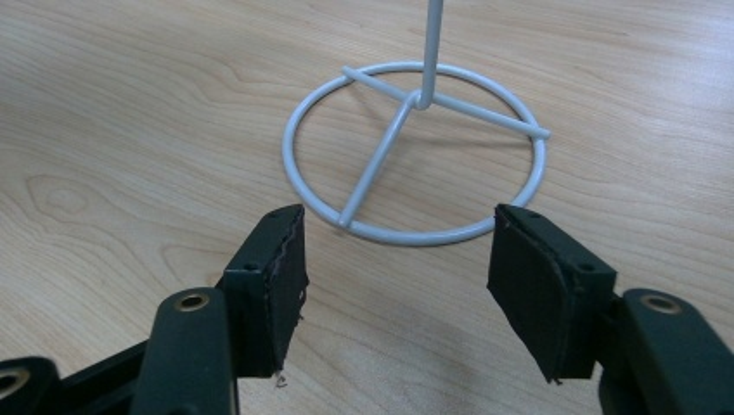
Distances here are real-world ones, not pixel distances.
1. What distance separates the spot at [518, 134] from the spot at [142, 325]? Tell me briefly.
roughly 20 cm
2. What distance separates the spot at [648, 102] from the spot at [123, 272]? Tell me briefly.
roughly 28 cm
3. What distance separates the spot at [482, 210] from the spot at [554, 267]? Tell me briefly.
roughly 10 cm
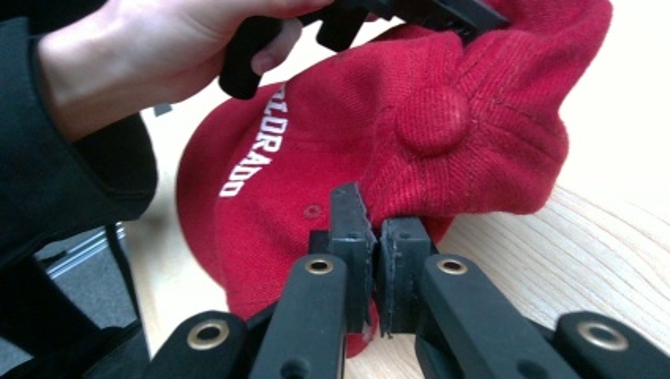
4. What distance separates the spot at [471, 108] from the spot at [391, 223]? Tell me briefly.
roughly 3 cm
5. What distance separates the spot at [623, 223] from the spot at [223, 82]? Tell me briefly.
roughly 23 cm
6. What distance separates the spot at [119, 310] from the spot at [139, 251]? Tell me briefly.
roughly 118 cm
